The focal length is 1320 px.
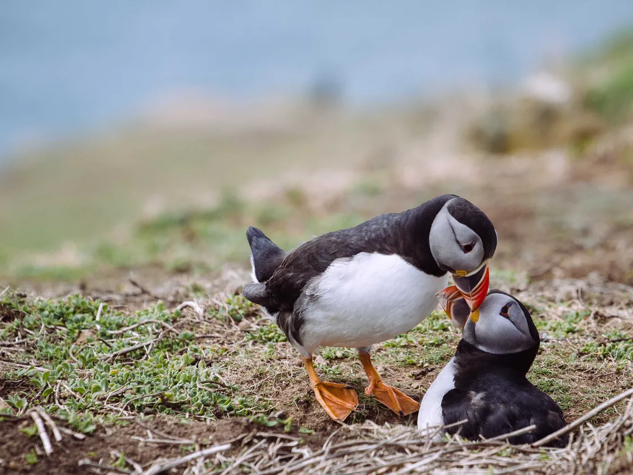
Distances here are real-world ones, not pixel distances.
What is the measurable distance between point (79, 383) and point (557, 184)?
13.7 meters

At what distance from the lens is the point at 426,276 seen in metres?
6.80

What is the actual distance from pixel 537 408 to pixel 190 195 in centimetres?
1913

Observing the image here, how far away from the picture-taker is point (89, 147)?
41.4 meters

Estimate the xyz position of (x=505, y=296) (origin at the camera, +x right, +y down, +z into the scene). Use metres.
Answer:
(1.02, 0.32, 7.11)

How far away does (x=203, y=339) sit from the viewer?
9062 mm

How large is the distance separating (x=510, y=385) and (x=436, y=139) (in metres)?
23.7

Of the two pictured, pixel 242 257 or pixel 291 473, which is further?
pixel 242 257

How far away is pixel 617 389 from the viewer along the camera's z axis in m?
7.85

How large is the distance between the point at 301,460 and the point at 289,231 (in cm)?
1159

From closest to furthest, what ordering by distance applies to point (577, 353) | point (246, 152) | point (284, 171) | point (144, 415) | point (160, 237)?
point (144, 415) → point (577, 353) → point (160, 237) → point (284, 171) → point (246, 152)

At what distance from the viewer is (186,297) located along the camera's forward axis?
10330 millimetres

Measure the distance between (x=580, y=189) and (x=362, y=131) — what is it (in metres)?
22.9

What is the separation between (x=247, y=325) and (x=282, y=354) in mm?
679

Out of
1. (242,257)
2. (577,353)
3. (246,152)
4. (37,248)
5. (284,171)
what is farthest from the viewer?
(246,152)

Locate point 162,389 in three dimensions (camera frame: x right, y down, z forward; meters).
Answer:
(-0.87, 0.86, 7.47)

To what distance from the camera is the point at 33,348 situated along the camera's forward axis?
848 cm

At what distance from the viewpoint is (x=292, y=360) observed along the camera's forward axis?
8.73 m

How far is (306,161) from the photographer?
37.9 meters

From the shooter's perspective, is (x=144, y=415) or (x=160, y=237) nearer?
(x=144, y=415)

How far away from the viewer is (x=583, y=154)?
2230 cm

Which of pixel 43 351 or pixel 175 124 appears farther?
pixel 175 124

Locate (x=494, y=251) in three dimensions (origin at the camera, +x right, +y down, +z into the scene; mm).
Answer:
(872, 67, 6488)
